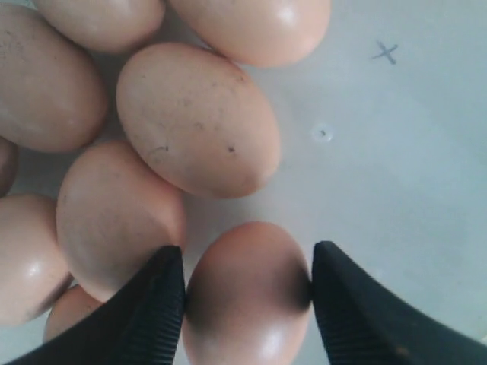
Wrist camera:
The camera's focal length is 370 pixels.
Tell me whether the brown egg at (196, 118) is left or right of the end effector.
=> left
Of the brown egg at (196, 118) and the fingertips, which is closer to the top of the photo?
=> the brown egg at (196, 118)
